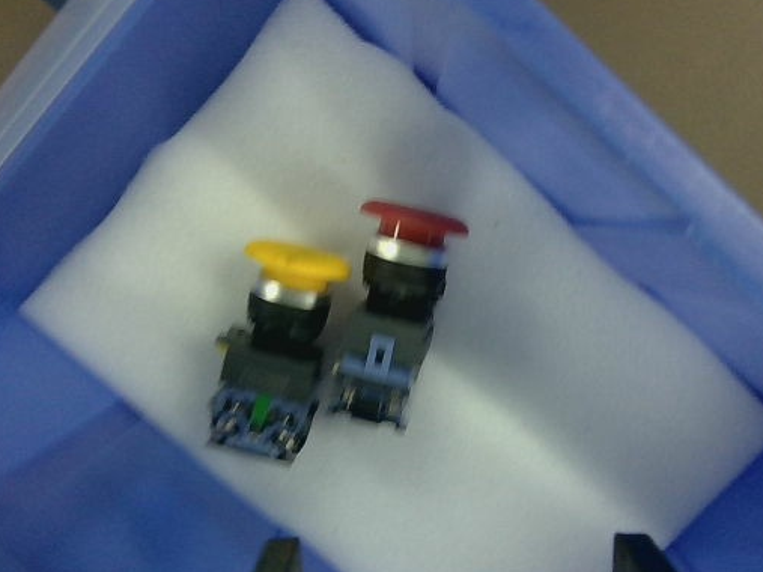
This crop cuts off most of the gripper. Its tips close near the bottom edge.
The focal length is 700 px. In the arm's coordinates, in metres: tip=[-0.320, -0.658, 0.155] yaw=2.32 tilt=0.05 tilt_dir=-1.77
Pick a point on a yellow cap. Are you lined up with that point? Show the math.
Yellow cap: pixel (301, 268)
Where the gripper would land: (442, 435)
Gap right in the picture ≈ -0.048 m
Gap up in the picture ≈ 0.069 m
Picture right, in the arm's axes = (cos(yaw), sin(yaw)) = (cos(2.32), sin(2.32)) = (-0.681, 0.732)
Picture up, in the arm's axes = (-sin(yaw), cos(yaw)) = (-0.732, -0.681)
Move = gap right × picture right + gap up × picture up = -0.048 × (-0.681, 0.732) + 0.069 × (-0.732, -0.681) = (-0.018, -0.082) m
Target = tip + move = (-0.320, -0.658) + (-0.018, -0.082) = (-0.338, -0.740) m
Distance to move = √((-0.018)² + (-0.082)²) = 0.084 m
Lined up (within 0.02 m)? 0.084 ≥ 0.02, so no
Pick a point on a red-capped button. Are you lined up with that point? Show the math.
Red-capped button: pixel (416, 225)
Where the gripper would land: (442, 435)
Gap right in the picture ≈ -0.009 m
Gap up in the picture ≈ 0.083 m
Picture right, in the arm's axes = (cos(yaw), sin(yaw)) = (cos(2.32), sin(2.32)) = (-0.681, 0.732)
Picture up, in the arm's axes = (-sin(yaw), cos(yaw)) = (-0.732, -0.681)
Move = gap right × picture right + gap up × picture up = -0.009 × (-0.681, 0.732) + 0.083 × (-0.732, -0.681) = (-0.055, -0.063) m
Target = tip + move = (-0.320, -0.658) + (-0.055, -0.063) = (-0.375, -0.721) m
Distance to move = √((-0.055)² + (-0.063)²) = 0.084 m
Lined up (within 0.02 m)? 0.084 ≥ 0.02, so no
